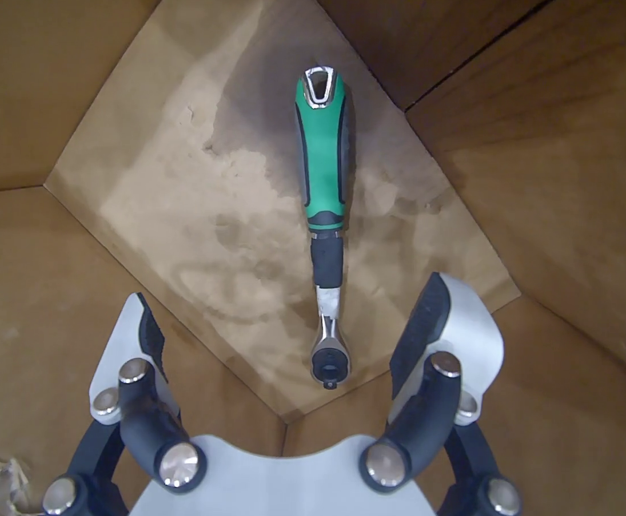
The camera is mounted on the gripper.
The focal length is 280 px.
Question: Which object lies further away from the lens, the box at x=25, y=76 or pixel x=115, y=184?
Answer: pixel x=115, y=184

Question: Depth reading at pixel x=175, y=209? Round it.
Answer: 19 centimetres

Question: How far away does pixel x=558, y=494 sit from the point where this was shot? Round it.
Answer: 10 centimetres

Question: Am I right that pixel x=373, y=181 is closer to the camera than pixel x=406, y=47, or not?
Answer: nope

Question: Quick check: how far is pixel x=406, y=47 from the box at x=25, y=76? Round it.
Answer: 18 centimetres

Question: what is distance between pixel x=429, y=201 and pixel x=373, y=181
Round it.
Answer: 4 centimetres

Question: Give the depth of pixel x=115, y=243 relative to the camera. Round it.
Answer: 20 centimetres

